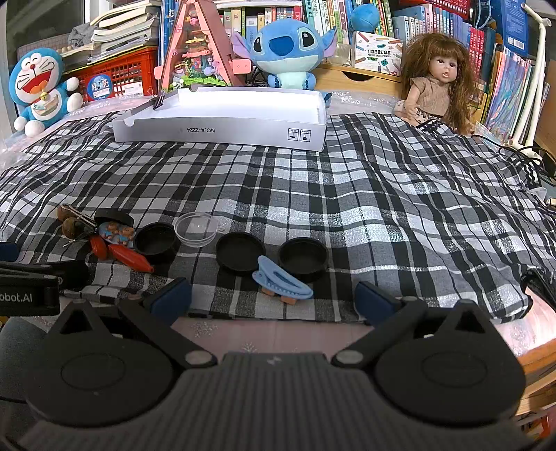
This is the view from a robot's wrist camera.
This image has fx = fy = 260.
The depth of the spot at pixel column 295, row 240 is 7 inches.
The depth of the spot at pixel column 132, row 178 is 10 inches.
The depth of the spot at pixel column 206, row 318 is 5 inches.
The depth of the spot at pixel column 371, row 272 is 6 inches.
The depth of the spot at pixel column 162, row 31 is 18 inches.
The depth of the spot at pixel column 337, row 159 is 11 inches.
